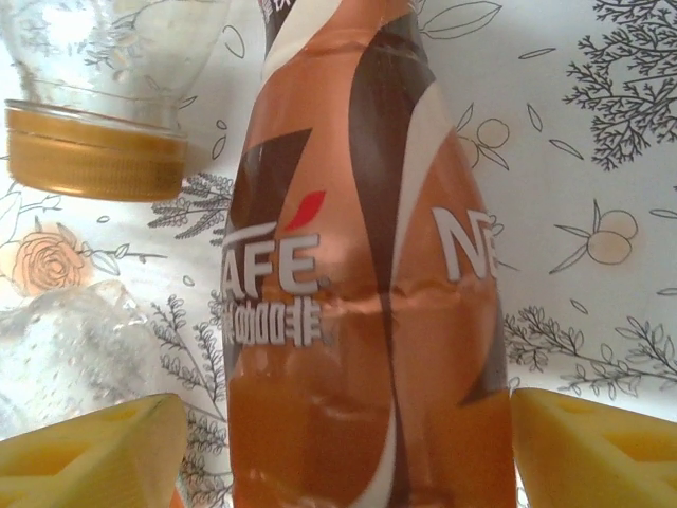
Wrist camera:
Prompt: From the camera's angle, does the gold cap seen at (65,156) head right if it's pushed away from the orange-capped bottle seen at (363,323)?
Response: No.

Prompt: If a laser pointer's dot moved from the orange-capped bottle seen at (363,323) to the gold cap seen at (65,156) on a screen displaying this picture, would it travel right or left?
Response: Left.

